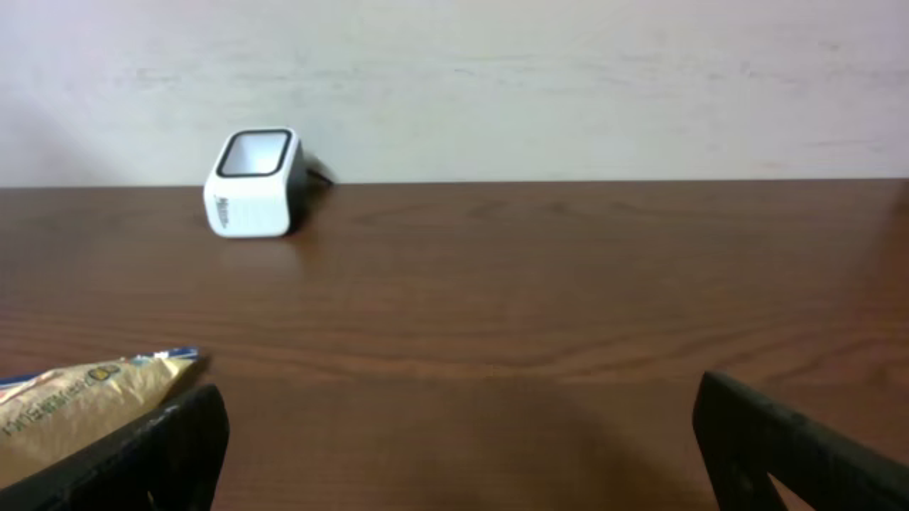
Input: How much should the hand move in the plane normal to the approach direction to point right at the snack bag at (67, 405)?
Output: You'd move 0.213 metres to the left and 0.111 metres down.
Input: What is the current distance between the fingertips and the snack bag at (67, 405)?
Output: The gap is 0.269 metres.
